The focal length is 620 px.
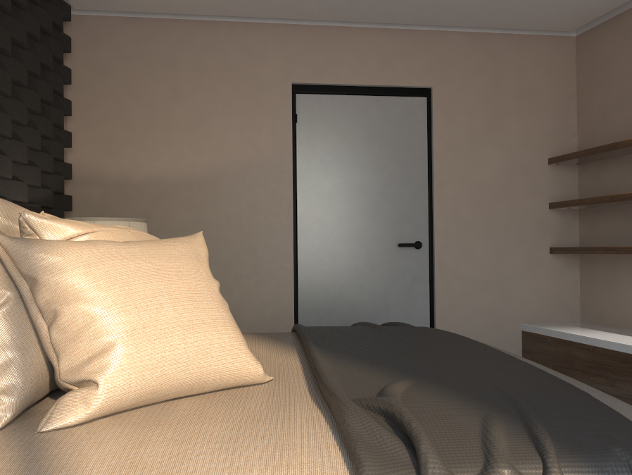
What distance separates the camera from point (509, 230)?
14.4ft

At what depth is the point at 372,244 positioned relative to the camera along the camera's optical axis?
172 inches

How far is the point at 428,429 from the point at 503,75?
3.82 meters

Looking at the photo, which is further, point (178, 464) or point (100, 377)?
point (100, 377)

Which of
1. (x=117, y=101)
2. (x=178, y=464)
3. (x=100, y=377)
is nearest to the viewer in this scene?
(x=178, y=464)

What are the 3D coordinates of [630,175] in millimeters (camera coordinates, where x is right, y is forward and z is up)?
(2068, 3909, 405)

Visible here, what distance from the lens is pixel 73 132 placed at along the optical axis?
4214 millimetres

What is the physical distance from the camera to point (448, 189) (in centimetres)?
437

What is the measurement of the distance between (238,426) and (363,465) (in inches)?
11.5

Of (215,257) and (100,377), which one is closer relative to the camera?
(100,377)

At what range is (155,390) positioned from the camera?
1284 millimetres

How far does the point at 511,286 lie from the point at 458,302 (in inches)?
16.3

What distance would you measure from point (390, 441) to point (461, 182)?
11.6 ft

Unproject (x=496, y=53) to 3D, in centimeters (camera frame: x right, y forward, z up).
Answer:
(131, 441, 134)

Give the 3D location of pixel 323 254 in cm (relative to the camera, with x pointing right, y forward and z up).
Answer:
(5, 435, -12)

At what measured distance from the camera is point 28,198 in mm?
3404

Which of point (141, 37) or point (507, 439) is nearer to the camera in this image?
point (507, 439)

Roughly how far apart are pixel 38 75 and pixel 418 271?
104 inches

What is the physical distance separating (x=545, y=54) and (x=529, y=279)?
166 cm

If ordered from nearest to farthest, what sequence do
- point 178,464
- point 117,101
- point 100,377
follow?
1. point 178,464
2. point 100,377
3. point 117,101

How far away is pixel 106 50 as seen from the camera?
424cm

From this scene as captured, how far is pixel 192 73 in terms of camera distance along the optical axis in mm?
4268

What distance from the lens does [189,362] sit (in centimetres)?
132
